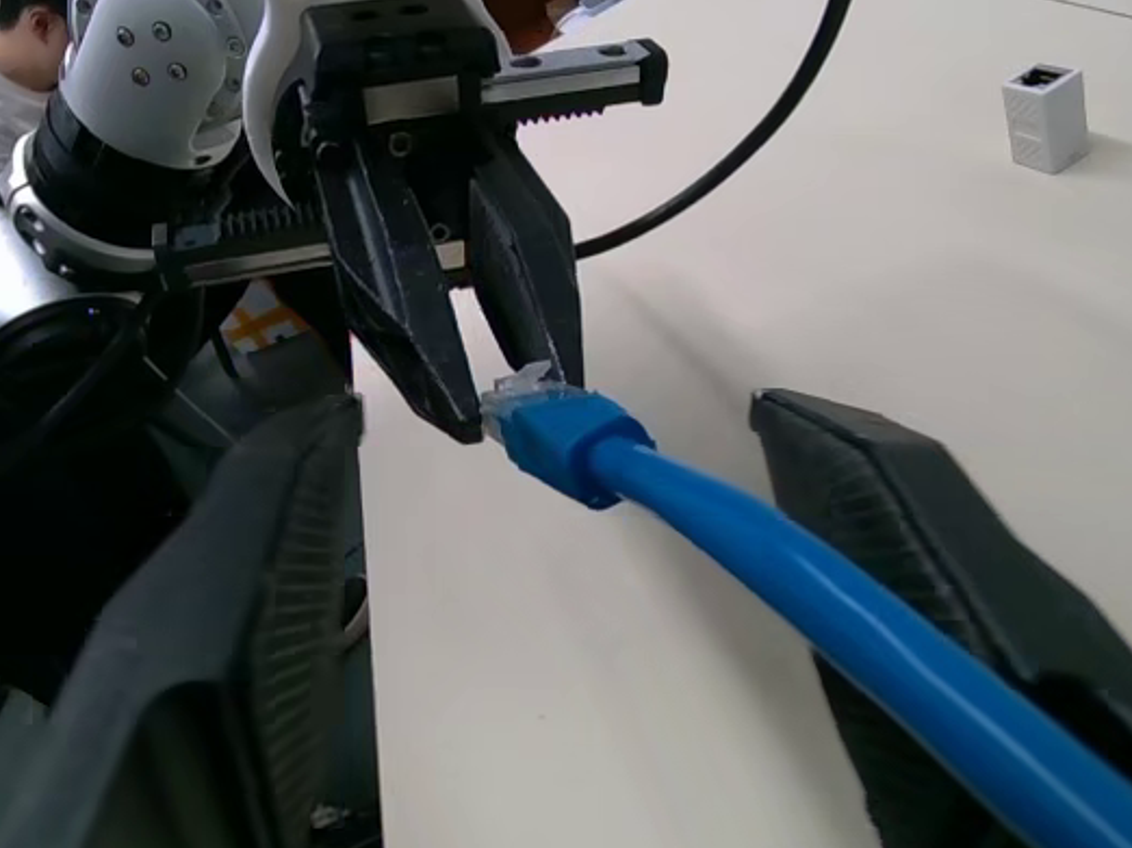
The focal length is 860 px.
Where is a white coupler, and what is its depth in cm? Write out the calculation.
Pixel: (1046, 116)
Edge pixels: (1040, 63), (1050, 171)
Size in pixels = √((1050 - 1040)² + (171 - 63)²) = 108 px
Actual size ≈ 3.9 cm
Distance = focal length × actual size / size in pixels = 860 × 3.9 / 108 = 31.1 cm
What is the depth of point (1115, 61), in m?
0.343
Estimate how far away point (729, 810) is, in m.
0.205
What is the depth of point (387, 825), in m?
0.249
